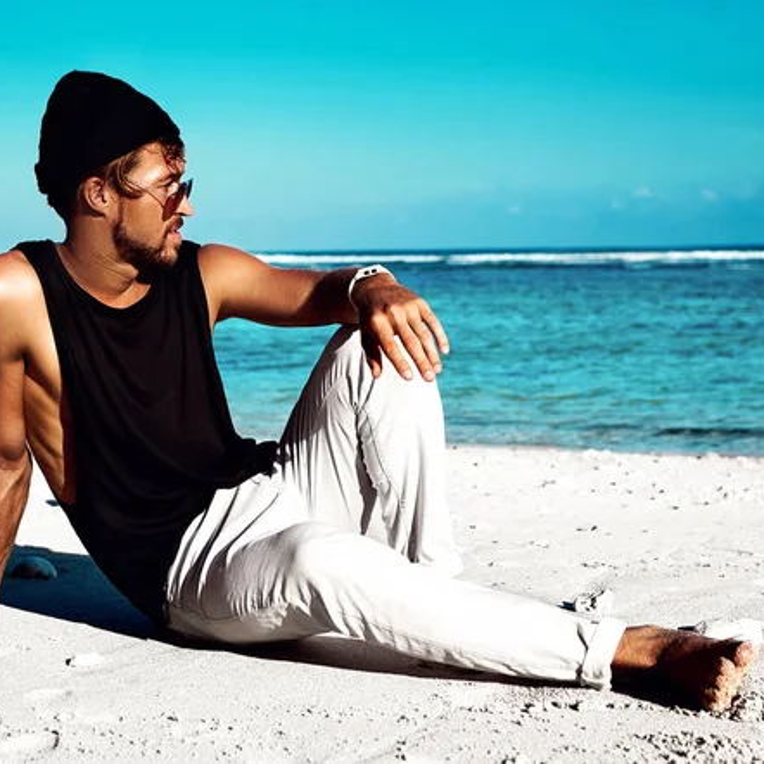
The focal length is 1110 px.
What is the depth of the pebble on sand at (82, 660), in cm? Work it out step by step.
Edge pixels: (65, 662), (104, 659)
Physical span ~ 11.4 cm
Span in the image = sqrt((104 - 65)**2 + (662 - 659)**2) = 39 px
Depth = focal length * physical span / span in the image = 1110 * 11.4 / 39 = 324.5 cm
